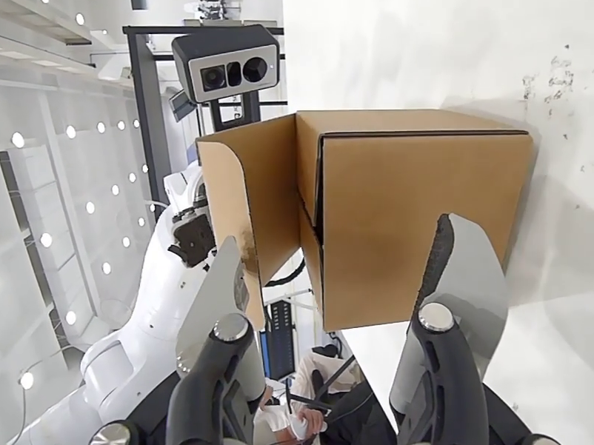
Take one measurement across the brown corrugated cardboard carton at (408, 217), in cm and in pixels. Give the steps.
Actual size ≈ 11.7 cm
Edge pixels: (212, 223), (516, 215)
Size in pixels = √((516 - 212)² + (223 - 215)²) = 304 px
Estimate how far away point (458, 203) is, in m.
0.13
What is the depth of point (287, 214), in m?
0.16
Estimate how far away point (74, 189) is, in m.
4.77
